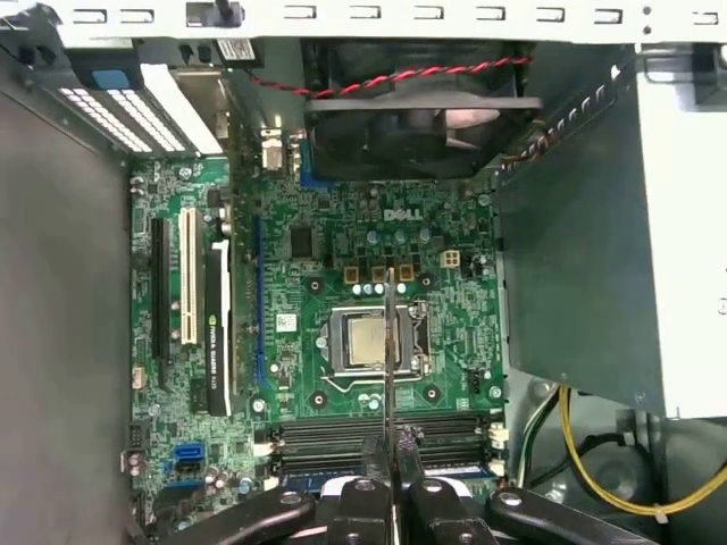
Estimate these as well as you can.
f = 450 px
Checking: how far is the green motherboard at pixel <341, 227> from my camera right now? In mm, please.
306
Depth reading at the silver square processor at pixel <369, 340>? In mm, please.
296
what is distance of the point at <284, 419> to the camera
In mm, please.
293
Distance of the point at <289, 148> from the lens? In mm, please.
285
What distance is the point at <361, 384> from the camera at? In mm, please.
298
How far away from the viewer does the point at <222, 158> sit? In mm, please.
305
How far is the point at <702, 114> from me, looking through this camera? In mm, please.
175
Distance of the silver square processor at pixel <369, 340> relative to the green motherboard at pixel <341, 227>? In mm, please.
78
